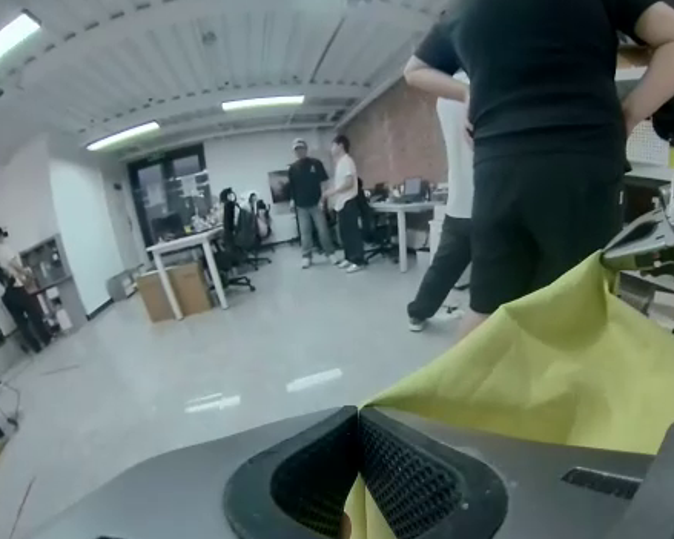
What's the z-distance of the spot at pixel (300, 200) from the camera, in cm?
298.0 centimeters
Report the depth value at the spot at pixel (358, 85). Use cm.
347.0 centimeters
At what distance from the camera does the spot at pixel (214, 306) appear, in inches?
88.5 inches
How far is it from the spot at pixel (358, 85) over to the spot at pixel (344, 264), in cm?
316.8 centimeters
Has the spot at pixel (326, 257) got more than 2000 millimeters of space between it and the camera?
yes
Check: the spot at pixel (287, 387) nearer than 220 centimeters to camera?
yes
